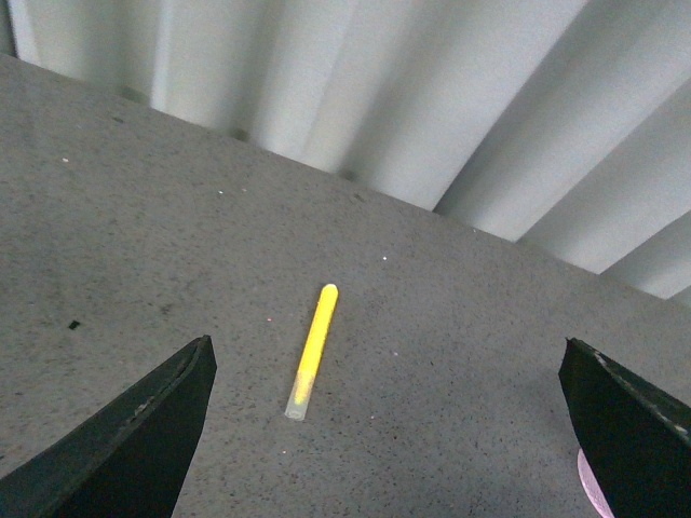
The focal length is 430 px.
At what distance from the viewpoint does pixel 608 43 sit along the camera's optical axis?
1.386 ft

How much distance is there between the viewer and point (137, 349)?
31.8 centimetres

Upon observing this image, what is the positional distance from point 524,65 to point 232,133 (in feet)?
1.08

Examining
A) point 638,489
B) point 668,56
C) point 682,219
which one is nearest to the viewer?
point 638,489

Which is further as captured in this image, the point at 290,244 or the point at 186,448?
the point at 290,244

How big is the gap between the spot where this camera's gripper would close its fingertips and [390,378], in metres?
0.30

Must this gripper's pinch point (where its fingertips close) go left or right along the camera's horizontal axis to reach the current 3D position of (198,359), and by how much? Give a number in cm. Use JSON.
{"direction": "left", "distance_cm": 3.9}

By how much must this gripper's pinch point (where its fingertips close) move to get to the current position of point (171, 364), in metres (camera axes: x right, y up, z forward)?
(-0.044, 0.001, -0.015)

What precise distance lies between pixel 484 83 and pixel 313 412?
354 millimetres

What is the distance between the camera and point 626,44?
0.41 meters

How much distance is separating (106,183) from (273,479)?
0.30m

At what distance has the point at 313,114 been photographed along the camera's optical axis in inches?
18.62

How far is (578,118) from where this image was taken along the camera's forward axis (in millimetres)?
464

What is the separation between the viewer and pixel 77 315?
0.32m

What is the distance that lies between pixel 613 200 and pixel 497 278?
0.636 ft

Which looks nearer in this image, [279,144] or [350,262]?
[350,262]

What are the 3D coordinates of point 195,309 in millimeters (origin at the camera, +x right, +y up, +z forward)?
(-124, -36, 355)

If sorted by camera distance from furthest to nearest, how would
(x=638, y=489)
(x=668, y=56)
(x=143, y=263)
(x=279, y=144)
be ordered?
(x=279, y=144) → (x=668, y=56) → (x=143, y=263) → (x=638, y=489)

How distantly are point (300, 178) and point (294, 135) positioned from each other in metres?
0.05

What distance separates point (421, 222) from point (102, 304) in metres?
0.37

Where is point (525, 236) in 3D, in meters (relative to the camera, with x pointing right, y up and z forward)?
(0.268, 0.042, 0.640)

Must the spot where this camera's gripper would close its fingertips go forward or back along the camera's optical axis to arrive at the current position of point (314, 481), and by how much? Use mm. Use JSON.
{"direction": "forward", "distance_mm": 206}

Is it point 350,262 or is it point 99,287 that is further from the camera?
point 350,262

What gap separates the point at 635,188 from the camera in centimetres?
54.2

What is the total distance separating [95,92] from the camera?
46.9 cm

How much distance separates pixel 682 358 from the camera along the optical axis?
0.60 meters

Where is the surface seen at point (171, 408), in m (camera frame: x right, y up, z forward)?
(-0.032, -0.026, 0.078)
